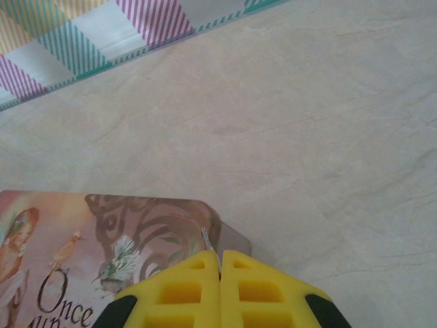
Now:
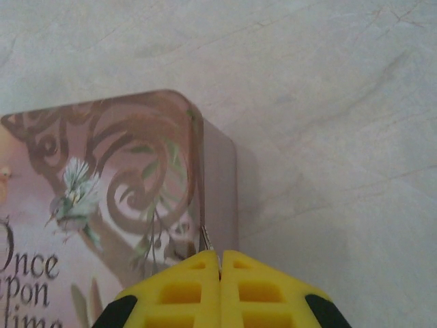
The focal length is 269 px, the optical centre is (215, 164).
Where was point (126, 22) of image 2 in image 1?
[209, 110]
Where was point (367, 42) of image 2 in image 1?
[400, 138]
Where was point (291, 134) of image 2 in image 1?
[335, 203]
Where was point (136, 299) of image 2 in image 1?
on the gripper
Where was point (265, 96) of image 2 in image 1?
[314, 171]
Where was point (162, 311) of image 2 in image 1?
on the gripper
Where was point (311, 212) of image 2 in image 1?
[352, 273]
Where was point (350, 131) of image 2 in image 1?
[388, 206]
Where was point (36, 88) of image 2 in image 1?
[131, 149]
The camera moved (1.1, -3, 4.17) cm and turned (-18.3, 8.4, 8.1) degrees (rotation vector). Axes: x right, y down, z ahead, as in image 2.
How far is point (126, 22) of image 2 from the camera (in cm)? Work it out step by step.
In image 1: (209, 110)
Lens distortion: small
With the camera's turn undone = (209, 110) rotated by (18.3, -8.4, -8.1) degrees = (150, 14)
Shift in x = 150 - 126 = 24 px
Pixels from centre = 150 - 215 = -65 px
Depth = (focal length × move right - pixels from centre × move ahead) / shift = (269 × 1.1 - (-65) × 4.17) / 24 = (295.9 - (-271.05)) / 24 = 566.95 / 24 = 23.6 cm
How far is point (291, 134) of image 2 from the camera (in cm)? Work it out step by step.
In image 1: (335, 203)
Lens distortion: small
With the camera's turn undone = (335, 203) rotated by (18.3, -8.4, -8.1) degrees = (290, 103)
Shift in y = 103 - 134 = -31 px
Pixels from centre = 103 - 164 = -61 px
Depth = (focal length × move down - pixels from centre × move ahead) / shift = (269 × (-3) - (-61) × 4.17) / (-31) = (-807 - (-254.37)) / (-31) = -552.63 / (-31) = 17.8 cm
